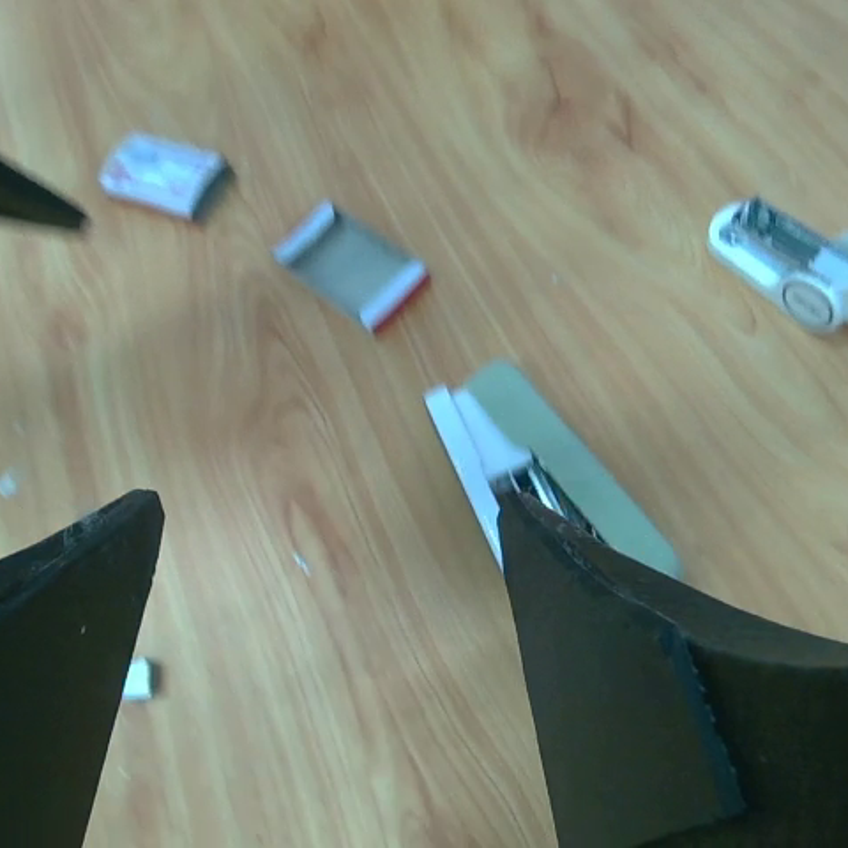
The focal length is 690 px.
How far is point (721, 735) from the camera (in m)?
0.061
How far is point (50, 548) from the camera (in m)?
0.107
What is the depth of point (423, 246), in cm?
32.6
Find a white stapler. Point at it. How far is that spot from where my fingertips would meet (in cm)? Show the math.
Where the fingertips would meet: at (327, 509), depth ≈ 14.9 cm
White stapler: at (840, 281), depth ≈ 24.5 cm
Forward = object depth - fingertip depth = 24.5 - 14.9 = 9.6 cm
Right of the fingertips ≈ 18.0 cm
Down from the fingertips ≈ -6.9 cm
Total distance = √(forward² + right² + down²) = √(9.6² + 18.0² + (-6.9)²) = 21.5 cm
